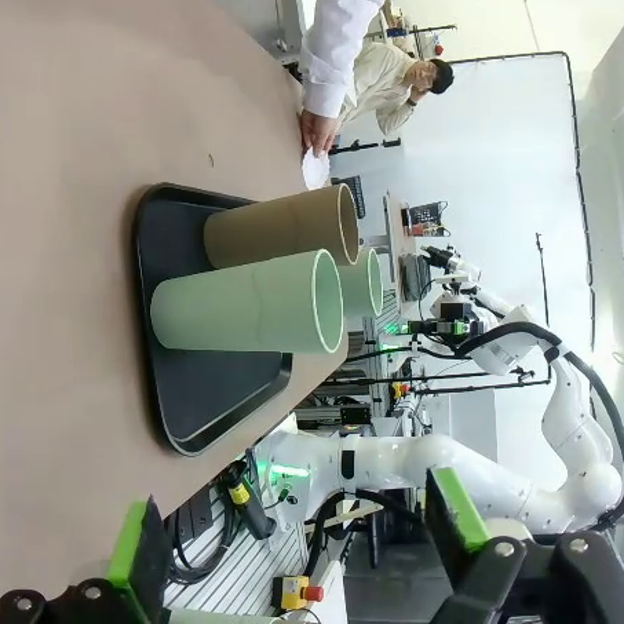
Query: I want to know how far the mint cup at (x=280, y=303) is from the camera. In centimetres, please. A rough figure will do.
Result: It's about 38 cm away.
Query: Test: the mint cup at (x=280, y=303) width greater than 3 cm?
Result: yep
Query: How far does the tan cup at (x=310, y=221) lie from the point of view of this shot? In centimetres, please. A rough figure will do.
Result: Roughly 49 cm from the viewpoint.
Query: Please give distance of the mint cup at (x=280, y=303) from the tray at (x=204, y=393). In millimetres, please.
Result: Somewhere around 179 mm.
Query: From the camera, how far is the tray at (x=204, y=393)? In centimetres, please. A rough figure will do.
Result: That's 51 cm.
